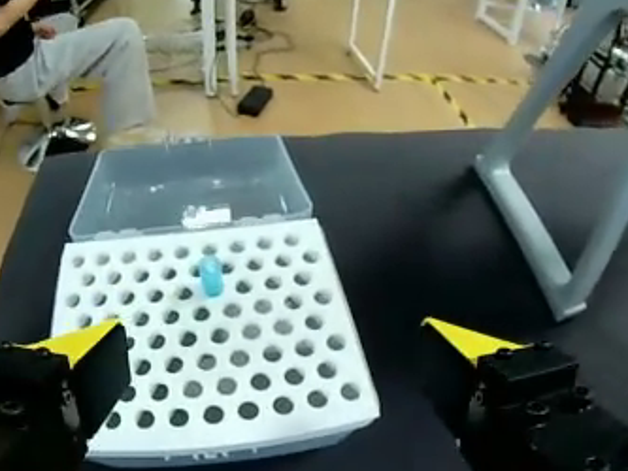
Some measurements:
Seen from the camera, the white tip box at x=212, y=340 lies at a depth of 0.159 m.
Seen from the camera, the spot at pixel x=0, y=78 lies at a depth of 0.901 m.
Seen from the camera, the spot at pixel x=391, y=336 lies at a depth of 0.236 m.
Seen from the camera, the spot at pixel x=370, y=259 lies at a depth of 0.271 m.
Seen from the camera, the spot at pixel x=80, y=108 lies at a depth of 1.590 m.
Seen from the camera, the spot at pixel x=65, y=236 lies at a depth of 0.250 m.
